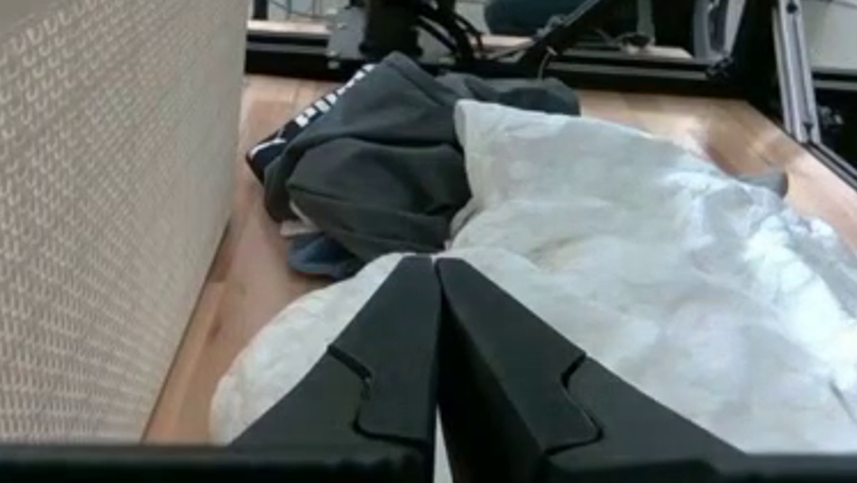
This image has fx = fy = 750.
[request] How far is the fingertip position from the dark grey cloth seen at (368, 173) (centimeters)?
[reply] 29.8 cm
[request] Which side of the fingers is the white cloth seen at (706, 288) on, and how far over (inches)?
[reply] right: 4.9 in
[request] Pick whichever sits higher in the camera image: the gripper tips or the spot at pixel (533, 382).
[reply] the gripper tips
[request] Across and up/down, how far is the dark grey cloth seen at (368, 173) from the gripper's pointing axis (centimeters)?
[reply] left: 1.0 cm, down: 8.2 cm
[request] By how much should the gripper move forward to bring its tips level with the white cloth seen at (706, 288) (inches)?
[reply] 6.5 in
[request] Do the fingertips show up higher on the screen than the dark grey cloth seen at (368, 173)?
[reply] no
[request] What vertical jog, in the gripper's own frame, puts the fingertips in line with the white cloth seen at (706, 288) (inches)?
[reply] down: 3.4 in
